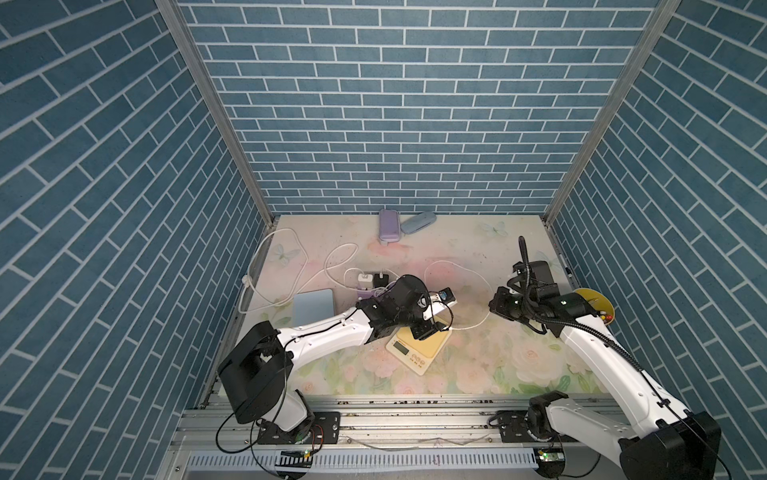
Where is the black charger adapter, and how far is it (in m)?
(379, 282), 0.950 m
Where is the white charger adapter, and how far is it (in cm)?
(366, 281), 94.0 cm
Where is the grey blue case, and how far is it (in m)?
(422, 220), 1.198 m
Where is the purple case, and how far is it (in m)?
(389, 226), 1.176 m
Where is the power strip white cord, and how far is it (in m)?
(299, 285), 1.017 m
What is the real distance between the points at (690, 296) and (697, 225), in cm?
16.2
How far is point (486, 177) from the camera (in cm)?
112.1
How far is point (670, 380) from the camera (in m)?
0.718
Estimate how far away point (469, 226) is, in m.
1.217
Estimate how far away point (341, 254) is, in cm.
111.2
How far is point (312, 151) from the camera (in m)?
1.024
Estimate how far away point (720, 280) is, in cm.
61.0
